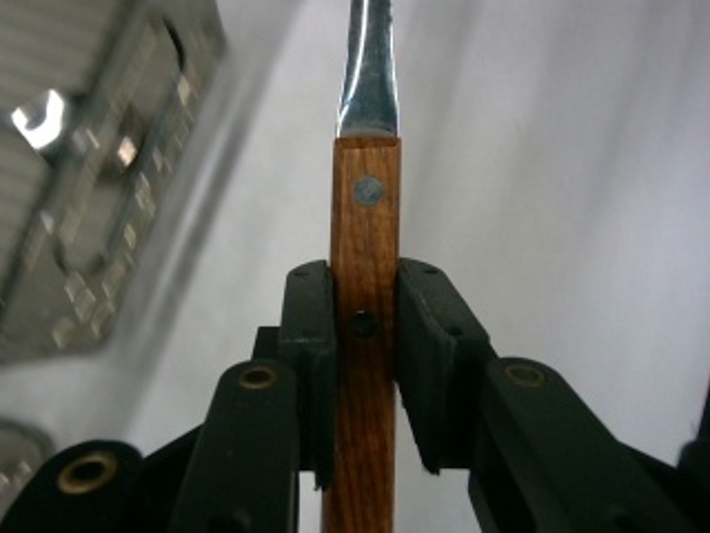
Can you tell me which is farther away, pixel x=360, y=278 or pixel x=151, y=307?
A. pixel x=360, y=278 B. pixel x=151, y=307
Answer: B.
how far away is pixel x=637, y=214 from the camera in this shot
A. 14.3 centimeters B. 21.3 centimeters
Answer: B.
How far away from the viewer does pixel x=200, y=134 sit?
A. 60.7 centimeters B. 34.9 centimeters C. 11.5 centimeters D. 20.0 centimeters
Answer: D.
Checking: how far is pixel x=400, y=61 from my camera right now?
A. 21.3 centimeters B. 31.4 centimeters C. 46.2 centimeters D. 14.4 centimeters
Answer: A.
How far does the camera sit from pixel x=318, y=158?
A. 9.8 centimeters B. 42.3 centimeters C. 20.3 centimeters D. 4.7 centimeters
Answer: C.
Pixel x=360, y=278 to pixel x=38, y=45, how far?
A. 20.2 centimeters B. 9.9 centimeters
Answer: A.
